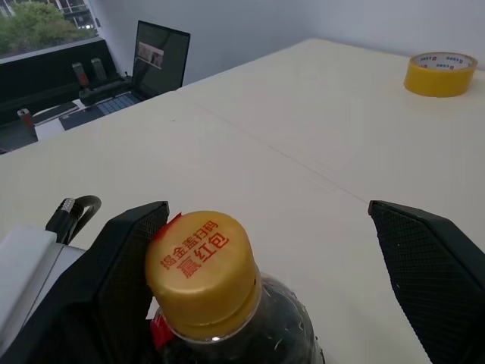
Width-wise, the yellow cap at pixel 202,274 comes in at 25 mm.
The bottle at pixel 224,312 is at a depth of 72 mm.
